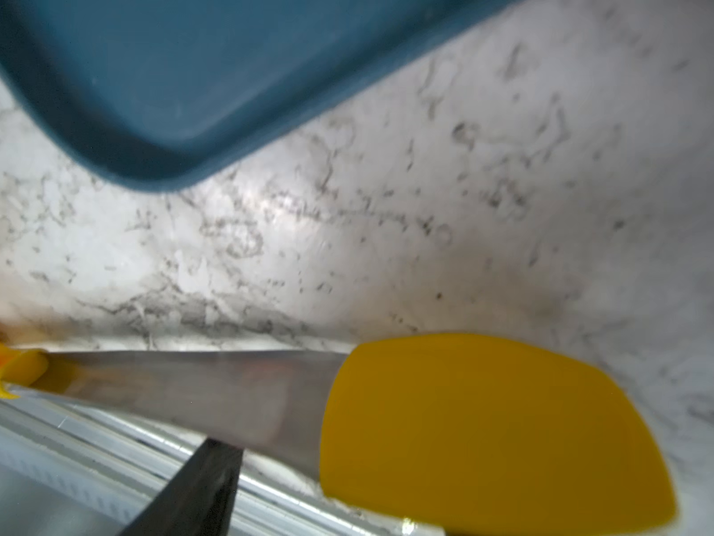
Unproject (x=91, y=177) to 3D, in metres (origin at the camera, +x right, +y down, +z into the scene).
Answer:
(-0.083, -0.026, 0.088)

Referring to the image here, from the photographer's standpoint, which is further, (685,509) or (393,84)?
(685,509)

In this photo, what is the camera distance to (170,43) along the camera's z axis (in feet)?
0.216

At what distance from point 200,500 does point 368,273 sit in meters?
0.064

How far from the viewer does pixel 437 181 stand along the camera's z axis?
0.071 meters

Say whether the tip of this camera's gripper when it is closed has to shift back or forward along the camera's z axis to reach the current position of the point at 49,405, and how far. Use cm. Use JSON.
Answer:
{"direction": "forward", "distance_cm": 6.9}

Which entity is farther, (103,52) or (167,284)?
(167,284)

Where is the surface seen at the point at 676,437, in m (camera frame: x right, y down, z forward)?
(0.088, 0.044, 0.090)

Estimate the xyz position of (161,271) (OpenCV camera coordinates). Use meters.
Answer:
(-0.068, 0.001, 0.100)

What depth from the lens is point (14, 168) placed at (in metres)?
0.092

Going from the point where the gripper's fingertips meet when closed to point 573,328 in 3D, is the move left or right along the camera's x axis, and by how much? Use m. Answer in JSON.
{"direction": "right", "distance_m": 0.061}

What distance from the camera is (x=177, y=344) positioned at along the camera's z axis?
0.379 feet

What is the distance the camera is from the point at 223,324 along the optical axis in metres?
0.106

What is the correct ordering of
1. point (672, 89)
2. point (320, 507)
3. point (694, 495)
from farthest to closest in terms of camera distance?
point (320, 507)
point (694, 495)
point (672, 89)

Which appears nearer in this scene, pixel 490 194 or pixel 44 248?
pixel 490 194

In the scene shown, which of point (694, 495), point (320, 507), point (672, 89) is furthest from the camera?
point (320, 507)

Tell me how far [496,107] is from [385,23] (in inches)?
1.07

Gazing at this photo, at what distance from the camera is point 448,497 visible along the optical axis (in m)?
0.063

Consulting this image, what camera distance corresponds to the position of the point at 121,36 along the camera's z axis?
67mm

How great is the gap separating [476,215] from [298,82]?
0.164ft

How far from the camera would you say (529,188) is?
68 millimetres

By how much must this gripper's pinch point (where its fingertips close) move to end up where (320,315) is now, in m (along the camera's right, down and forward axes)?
(-0.007, -0.034, -0.001)

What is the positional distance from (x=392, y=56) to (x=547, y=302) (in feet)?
0.215

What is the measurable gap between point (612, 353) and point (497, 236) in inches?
1.71

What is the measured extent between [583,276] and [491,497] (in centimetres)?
5.0

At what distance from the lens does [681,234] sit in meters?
0.067

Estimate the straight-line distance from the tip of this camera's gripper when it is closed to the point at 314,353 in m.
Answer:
0.024
